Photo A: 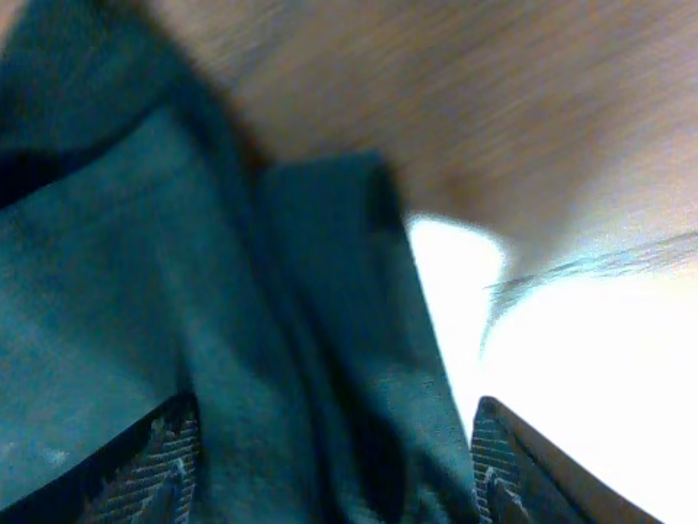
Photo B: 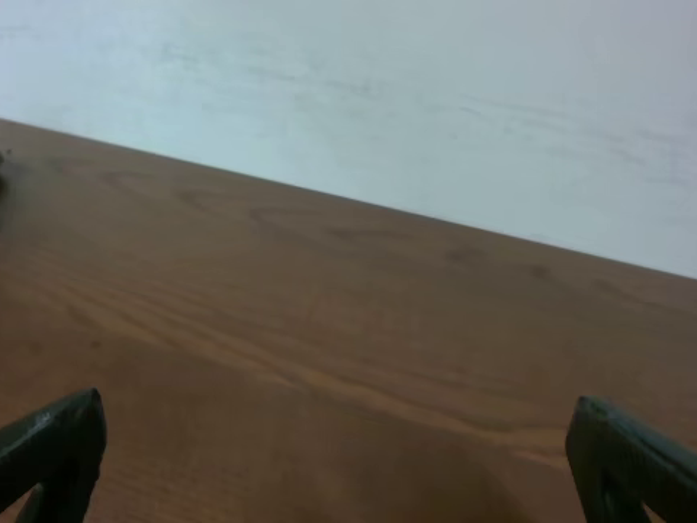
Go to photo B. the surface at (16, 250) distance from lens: 42.4 centimetres
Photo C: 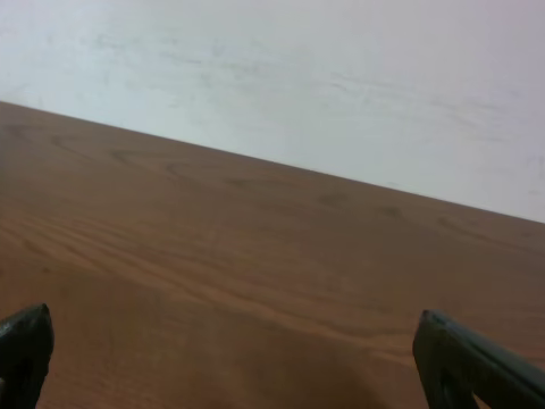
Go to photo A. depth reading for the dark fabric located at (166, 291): 9.2 centimetres
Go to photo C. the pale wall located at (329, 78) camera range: 55.4 centimetres
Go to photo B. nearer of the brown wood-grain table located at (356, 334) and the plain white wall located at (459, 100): the brown wood-grain table
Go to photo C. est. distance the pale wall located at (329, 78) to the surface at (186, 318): 40.6 centimetres
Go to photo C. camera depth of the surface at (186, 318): 30.9 centimetres
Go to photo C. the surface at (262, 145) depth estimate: 61.8 centimetres
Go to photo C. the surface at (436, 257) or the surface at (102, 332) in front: the surface at (102, 332)
